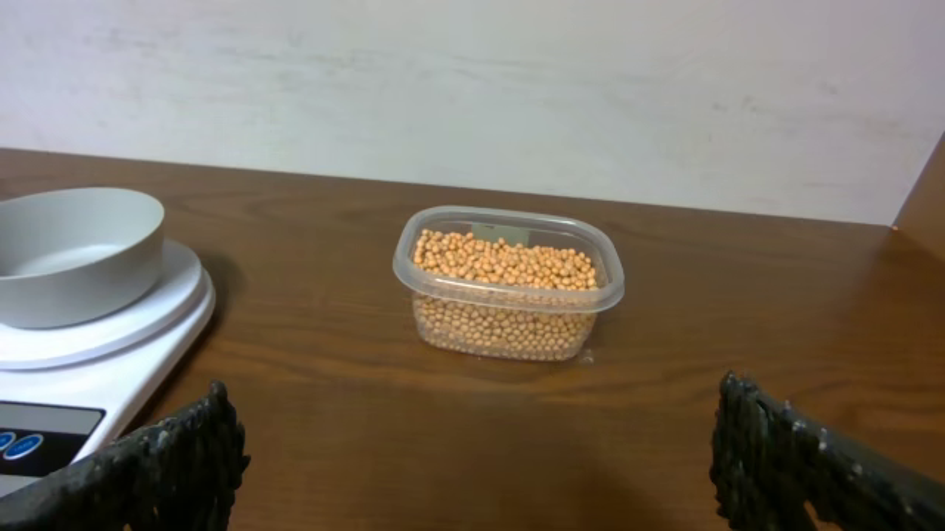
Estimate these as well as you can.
Is the gap between the fingertips and the white scale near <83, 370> smaller than 7 inches?
Answer:
No
How far away along the pointing direction is the bowl near <80, 233> from the gripper fingertips in inches? Just the number.
Answer:
9.7
Tell me which way, left or right, the TCP should go for the bowl near <80, 233>.
Answer:
left
